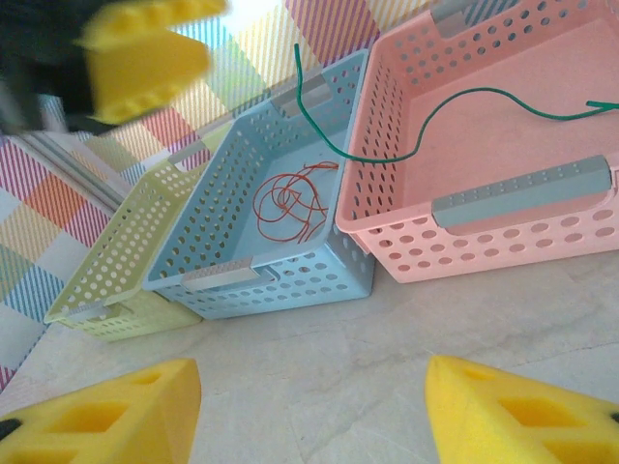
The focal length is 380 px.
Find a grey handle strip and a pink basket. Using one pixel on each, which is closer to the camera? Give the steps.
Grey handle strip: pixel (571, 181), depth ≈ 17.3 cm
Pink basket: pixel (548, 52), depth ≈ 36.5 cm
Compare the depths: 17.3 < 36.5
Closer: grey handle strip
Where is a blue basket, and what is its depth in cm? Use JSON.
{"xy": [254, 275], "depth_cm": 28.0}
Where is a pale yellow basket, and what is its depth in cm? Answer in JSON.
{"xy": [103, 302], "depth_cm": 38.4}
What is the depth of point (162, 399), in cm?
7.3
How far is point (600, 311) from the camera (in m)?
0.206
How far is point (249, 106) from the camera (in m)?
0.582
